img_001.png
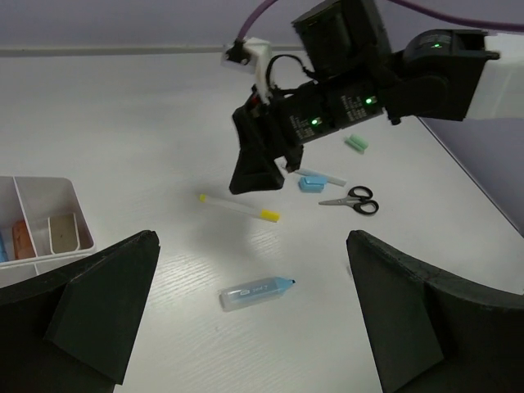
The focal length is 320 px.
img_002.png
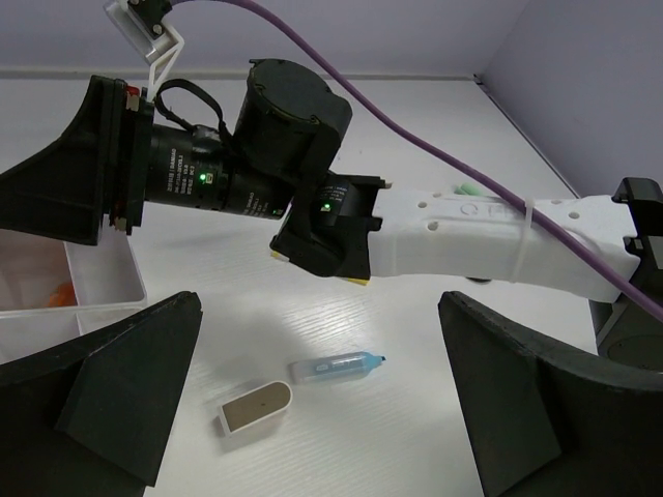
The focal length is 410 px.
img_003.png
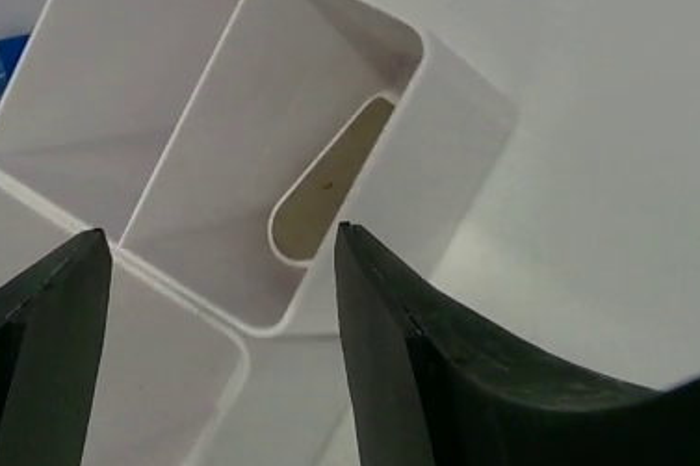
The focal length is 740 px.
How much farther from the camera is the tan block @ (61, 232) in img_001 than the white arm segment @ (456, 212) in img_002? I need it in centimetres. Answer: 6.0cm
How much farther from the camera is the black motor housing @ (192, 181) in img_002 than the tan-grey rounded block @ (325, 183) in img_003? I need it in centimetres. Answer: 3.7cm
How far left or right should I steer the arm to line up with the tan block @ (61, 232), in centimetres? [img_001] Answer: left by 21.4cm
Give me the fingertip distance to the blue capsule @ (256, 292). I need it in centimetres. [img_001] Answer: 27.6cm
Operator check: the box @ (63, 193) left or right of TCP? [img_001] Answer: left
